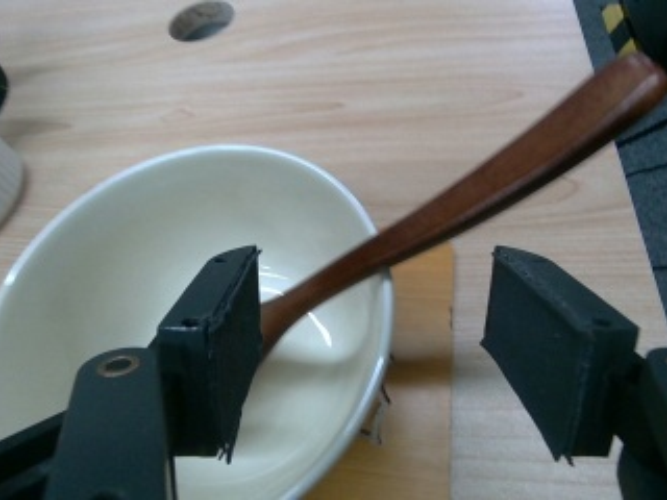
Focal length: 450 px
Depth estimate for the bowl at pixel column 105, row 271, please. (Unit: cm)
Depth: 16.4 cm.
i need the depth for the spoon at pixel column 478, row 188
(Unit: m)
That's 0.095 m.
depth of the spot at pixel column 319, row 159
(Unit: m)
I'd say 0.240 m.
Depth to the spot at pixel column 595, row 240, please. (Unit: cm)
19.2 cm or so.
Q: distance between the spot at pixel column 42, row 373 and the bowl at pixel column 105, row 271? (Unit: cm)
Roughly 3.9 cm in a straight line.
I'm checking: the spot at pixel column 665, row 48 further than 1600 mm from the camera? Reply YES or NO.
NO.
